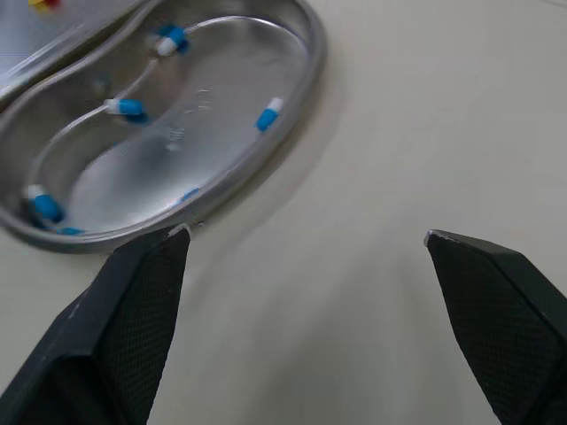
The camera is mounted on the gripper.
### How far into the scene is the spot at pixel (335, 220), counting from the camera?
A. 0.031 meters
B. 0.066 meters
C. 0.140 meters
C

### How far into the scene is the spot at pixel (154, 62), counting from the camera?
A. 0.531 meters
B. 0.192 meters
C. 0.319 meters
B

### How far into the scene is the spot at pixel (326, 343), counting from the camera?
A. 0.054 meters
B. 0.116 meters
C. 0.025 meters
B

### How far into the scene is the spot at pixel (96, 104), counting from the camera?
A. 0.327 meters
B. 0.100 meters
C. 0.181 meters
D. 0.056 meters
C

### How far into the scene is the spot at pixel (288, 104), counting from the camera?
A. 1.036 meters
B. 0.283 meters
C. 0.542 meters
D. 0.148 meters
D

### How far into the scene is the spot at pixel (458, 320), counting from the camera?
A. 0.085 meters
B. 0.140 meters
A

